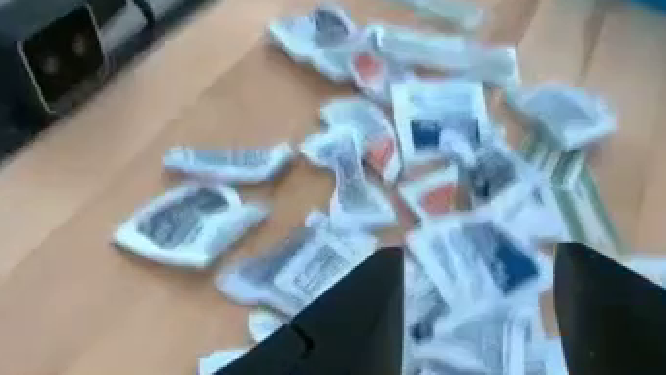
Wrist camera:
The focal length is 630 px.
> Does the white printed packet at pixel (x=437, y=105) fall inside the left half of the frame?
No
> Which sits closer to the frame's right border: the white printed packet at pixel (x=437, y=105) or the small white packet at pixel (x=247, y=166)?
The white printed packet
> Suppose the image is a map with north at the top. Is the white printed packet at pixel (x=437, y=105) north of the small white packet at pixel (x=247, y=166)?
Yes
